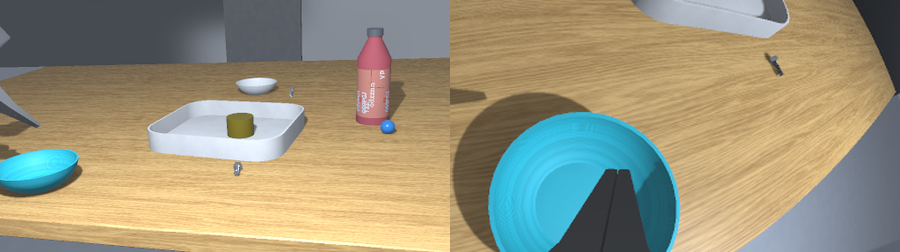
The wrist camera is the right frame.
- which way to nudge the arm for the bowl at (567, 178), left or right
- left
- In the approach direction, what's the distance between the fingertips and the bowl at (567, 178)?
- 6.0 cm
